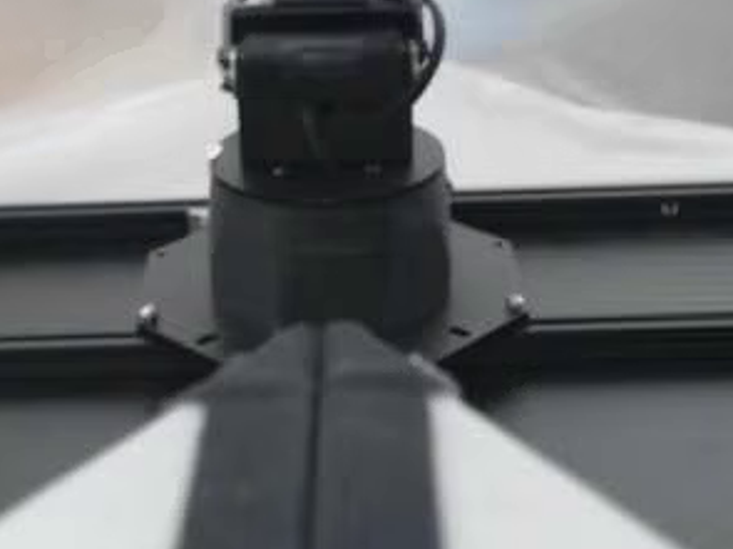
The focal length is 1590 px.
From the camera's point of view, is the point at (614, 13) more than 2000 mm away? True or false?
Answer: false
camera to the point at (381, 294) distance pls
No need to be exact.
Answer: ~782 mm
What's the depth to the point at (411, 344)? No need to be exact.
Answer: ~784 mm
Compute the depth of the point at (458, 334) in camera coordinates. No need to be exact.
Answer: ~795 mm
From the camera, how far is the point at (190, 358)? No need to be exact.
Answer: ~793 mm
